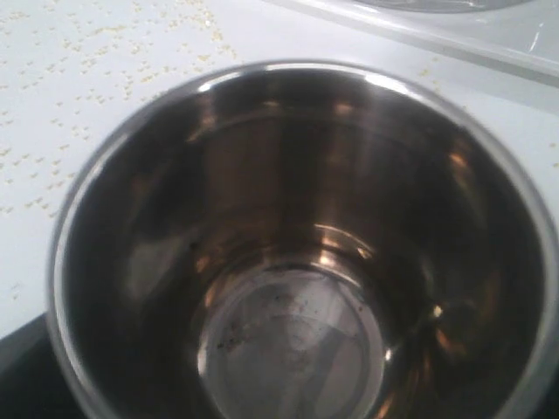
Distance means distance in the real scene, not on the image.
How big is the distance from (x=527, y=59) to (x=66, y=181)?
0.627ft

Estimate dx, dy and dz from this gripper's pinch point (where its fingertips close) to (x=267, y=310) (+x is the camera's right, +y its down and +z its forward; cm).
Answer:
(-0.5, 0.4, 0.8)

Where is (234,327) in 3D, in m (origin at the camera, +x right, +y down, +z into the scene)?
(-0.013, 0.040, 0.126)

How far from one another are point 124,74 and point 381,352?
0.152 meters

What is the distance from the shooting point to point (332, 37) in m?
0.205

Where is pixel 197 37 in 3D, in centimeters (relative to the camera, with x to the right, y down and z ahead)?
(-3.8, -7.2, 20.5)

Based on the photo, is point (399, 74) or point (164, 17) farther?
point (164, 17)

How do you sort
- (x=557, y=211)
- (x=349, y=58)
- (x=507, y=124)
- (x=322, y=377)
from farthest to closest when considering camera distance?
(x=349, y=58) > (x=507, y=124) > (x=557, y=211) > (x=322, y=377)

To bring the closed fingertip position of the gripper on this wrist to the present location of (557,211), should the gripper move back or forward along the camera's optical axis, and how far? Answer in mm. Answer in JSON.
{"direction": "forward", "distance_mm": 29}

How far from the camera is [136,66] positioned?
19.3 cm

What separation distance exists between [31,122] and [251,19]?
11.0 centimetres

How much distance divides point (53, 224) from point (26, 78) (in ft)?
0.268

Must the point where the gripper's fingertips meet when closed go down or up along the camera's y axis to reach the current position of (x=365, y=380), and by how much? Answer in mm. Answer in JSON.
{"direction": "down", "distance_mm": 20}

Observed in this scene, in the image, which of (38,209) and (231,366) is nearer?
(231,366)

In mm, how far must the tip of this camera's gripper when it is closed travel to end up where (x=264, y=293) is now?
12

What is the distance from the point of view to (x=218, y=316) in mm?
126

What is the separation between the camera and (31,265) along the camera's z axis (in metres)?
0.137

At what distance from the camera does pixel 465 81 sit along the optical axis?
0.187 m

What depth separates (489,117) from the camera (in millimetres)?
174

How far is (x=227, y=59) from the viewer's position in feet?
0.641

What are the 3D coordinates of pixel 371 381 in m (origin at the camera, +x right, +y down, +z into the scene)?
(0.025, 0.052, 0.118)

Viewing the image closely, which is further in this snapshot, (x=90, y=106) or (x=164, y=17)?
(x=164, y=17)

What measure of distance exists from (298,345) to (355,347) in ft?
0.053

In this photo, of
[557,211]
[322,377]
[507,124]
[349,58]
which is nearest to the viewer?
[322,377]

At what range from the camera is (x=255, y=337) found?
0.124m

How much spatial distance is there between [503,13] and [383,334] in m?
0.175

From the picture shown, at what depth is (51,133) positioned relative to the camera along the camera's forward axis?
16.9 centimetres
